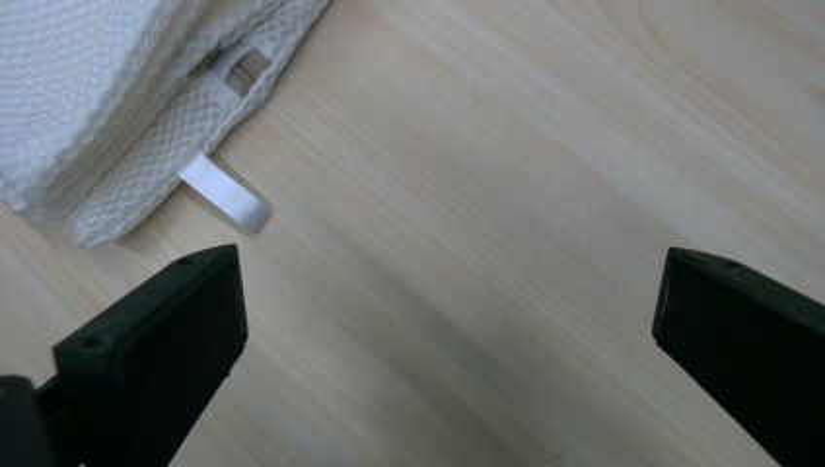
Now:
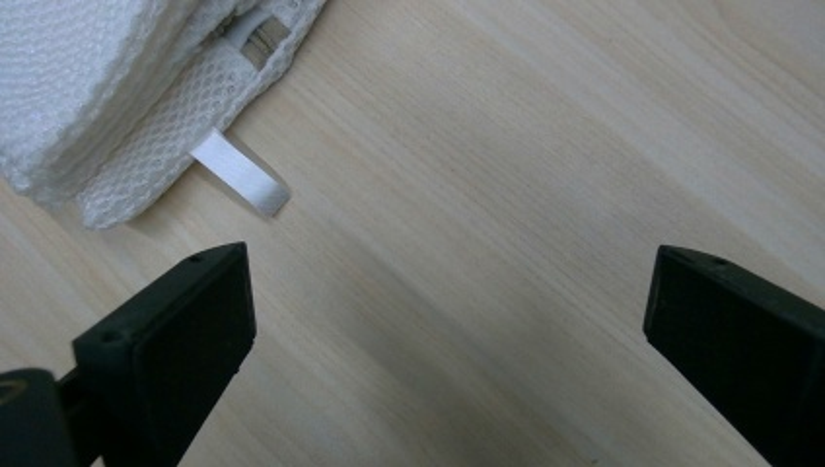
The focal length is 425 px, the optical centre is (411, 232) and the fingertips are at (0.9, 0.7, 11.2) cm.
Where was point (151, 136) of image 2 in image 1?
[140, 159]
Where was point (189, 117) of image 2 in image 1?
[177, 141]
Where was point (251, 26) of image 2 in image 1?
[235, 58]
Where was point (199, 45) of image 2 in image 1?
[186, 76]
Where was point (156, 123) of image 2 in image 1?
[145, 147]
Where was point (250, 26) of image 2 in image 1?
[233, 58]
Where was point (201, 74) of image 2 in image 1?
[188, 102]
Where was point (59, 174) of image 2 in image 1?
[52, 195]
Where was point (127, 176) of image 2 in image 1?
[117, 196]
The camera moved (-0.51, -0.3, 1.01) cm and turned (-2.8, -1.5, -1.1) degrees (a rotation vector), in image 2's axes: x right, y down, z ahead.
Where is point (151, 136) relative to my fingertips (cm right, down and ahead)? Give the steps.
Same point in image 1: (140, 159)
Lens distortion: small
Corrected for the turn = (140, 159) rotated by (2.8, 1.5, 1.1) degrees = (154, 134)
Parallax in x = 154 - 151 = 3 px, too small to triangulate
Estimated depth ≈ 12.9 cm
Right of the camera = (x - centre x) · depth / focal length = (151 - 411) · 12.9 / 425 = -7.9 cm
Down from the camera = (y - centre y) · depth / focal length = (136 - 232) · 12.9 / 425 = -2.9 cm
Offset = (right, down, depth) - fingertips = (-7.9, -2.9, 12.9) - (0.9, 0.7, 11.2) = (-8.8, -3.6, 1.7) cm
Is that point where the fingertips would close? no
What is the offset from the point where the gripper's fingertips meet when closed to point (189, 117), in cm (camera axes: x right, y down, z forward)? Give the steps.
Same point in image 1: (177, 141)
Lens distortion: small
Corrected for the turn = (177, 141) rotated by (2.8, 1.5, 1.1) degrees = (191, 116)
Parallax in x = 191 - 189 = 2 px, too small to triangulate
Estimated depth ≈ 12.9 cm
Right of the camera = (x - centre x) · depth / focal length = (189 - 411) · 12.9 / 425 = -6.7 cm
Down from the camera = (y - centre y) · depth / focal length = (117 - 232) · 12.9 / 425 = -3.5 cm
Offset = (right, down, depth) - fingertips = (-6.7, -3.5, 12.9) - (0.9, 0.7, 11.2) = (-7.6, -4.2, 1.7) cm
Is that point where the fingertips would close? no
